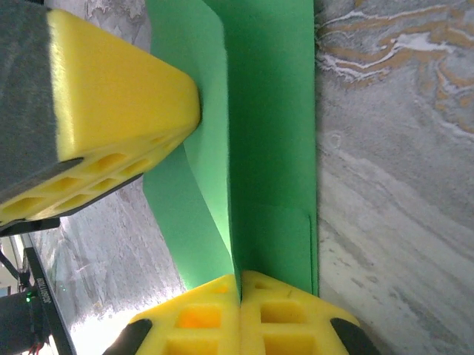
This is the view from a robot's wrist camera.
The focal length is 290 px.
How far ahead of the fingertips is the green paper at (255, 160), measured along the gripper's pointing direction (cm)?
Around 1.7 centimetres to go.
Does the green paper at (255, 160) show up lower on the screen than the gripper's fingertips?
No.
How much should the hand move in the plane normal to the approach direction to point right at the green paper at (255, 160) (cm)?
The gripper should go 0.5 centimetres to the right and 3.7 centimetres up.
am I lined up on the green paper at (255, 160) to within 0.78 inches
no
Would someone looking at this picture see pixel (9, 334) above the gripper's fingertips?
No.
